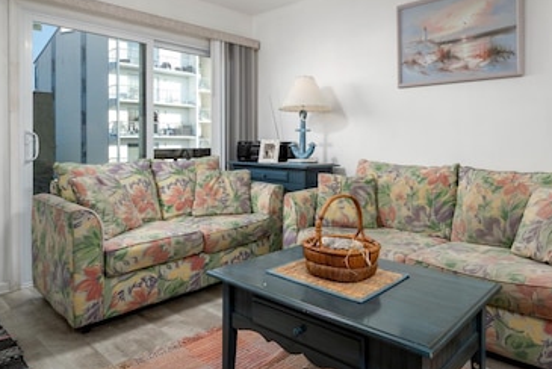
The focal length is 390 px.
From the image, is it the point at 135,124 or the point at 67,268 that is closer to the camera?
the point at 67,268

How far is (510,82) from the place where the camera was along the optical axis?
92.1 inches

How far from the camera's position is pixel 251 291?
1.51 metres

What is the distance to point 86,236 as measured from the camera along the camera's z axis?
237 centimetres

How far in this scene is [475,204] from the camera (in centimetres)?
220

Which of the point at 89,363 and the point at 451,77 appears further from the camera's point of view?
the point at 451,77

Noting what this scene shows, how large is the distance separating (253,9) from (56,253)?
2.81 metres

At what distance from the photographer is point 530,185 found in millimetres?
2063

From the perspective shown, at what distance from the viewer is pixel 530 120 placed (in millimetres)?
2274

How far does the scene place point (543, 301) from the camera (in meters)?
1.52

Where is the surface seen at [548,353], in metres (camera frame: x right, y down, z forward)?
(1.16, 0.72, 1.56)

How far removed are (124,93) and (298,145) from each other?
5.15 feet

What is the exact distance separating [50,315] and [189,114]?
6.83 ft

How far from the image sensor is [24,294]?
3.17m

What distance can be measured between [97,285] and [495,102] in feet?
8.69

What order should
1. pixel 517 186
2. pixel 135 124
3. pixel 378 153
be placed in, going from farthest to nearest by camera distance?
pixel 135 124 → pixel 378 153 → pixel 517 186

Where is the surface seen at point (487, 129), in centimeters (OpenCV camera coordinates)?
(148, -38, 249)

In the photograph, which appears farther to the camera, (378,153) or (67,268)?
(378,153)

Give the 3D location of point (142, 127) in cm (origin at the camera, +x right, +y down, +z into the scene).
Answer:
(-113, -54, 380)

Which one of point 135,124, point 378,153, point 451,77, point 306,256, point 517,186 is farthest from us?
point 135,124

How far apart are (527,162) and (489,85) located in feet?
1.93

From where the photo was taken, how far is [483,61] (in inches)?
96.1

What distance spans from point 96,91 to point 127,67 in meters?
0.34
